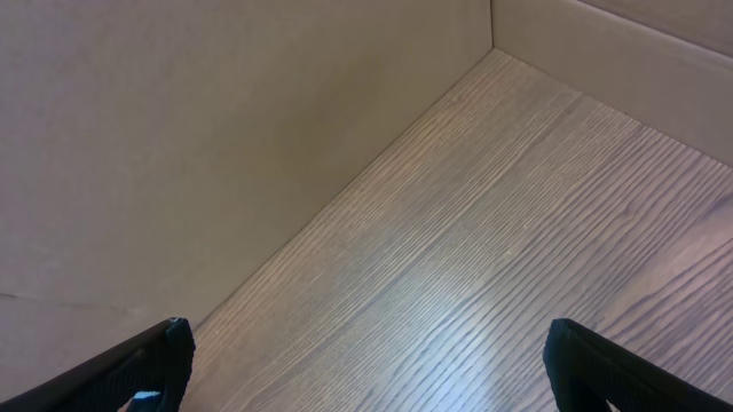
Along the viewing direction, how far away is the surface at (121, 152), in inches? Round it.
14 inches.
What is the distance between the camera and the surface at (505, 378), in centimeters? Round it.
43 centimeters.
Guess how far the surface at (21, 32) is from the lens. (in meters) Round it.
0.25 meters.
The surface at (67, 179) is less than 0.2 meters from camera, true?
No.
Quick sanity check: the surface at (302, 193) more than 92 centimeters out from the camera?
No.
